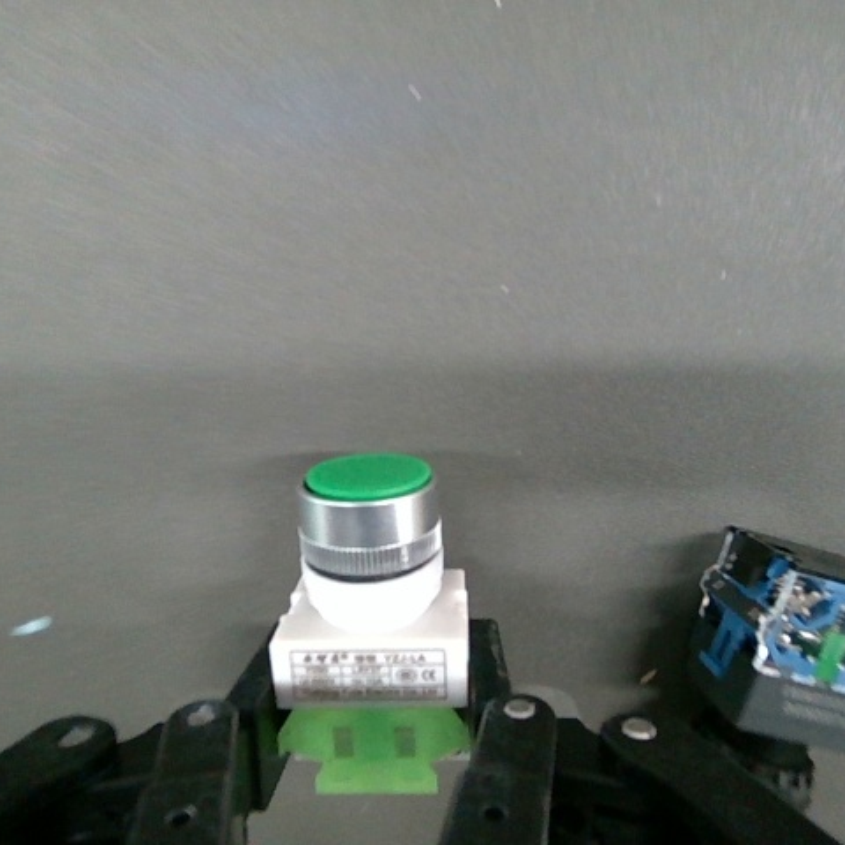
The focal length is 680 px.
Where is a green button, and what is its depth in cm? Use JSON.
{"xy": [354, 476], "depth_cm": 13.3}
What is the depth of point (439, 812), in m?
0.185
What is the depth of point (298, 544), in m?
0.167
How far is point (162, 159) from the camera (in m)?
0.146
